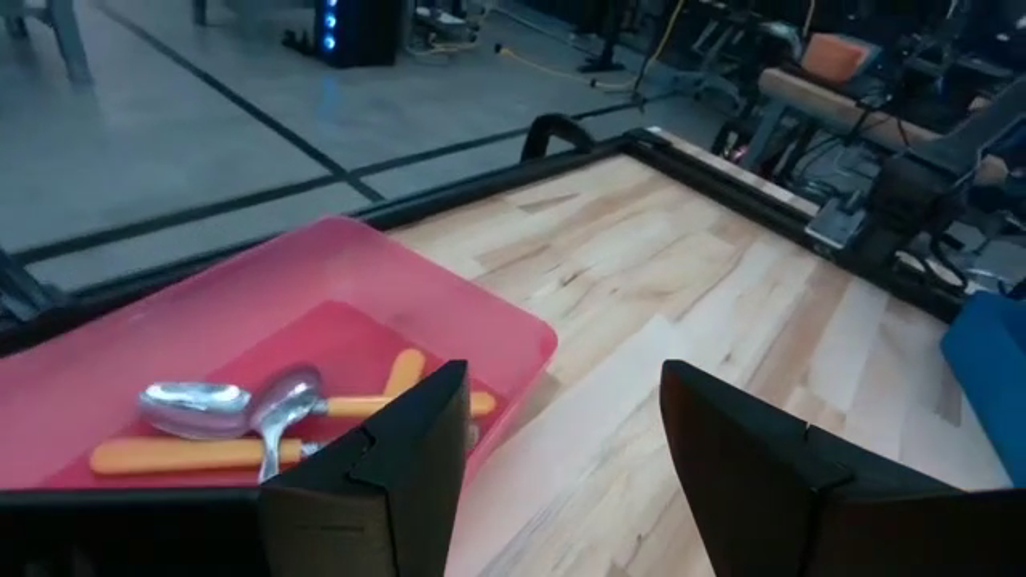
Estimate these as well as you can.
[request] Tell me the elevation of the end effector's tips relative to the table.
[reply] 19.6 cm
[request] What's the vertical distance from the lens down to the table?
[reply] 27.4 cm
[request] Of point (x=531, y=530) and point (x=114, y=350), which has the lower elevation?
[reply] Point (x=531, y=530)
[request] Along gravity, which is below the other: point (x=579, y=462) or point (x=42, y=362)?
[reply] Point (x=579, y=462)
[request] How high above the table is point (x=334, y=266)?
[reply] 4.1 cm
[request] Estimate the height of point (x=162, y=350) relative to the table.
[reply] 1.8 cm
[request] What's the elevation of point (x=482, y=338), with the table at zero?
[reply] 4.1 cm
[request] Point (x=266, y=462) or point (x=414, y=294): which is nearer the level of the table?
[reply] Point (x=266, y=462)
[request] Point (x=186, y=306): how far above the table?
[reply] 3.3 cm
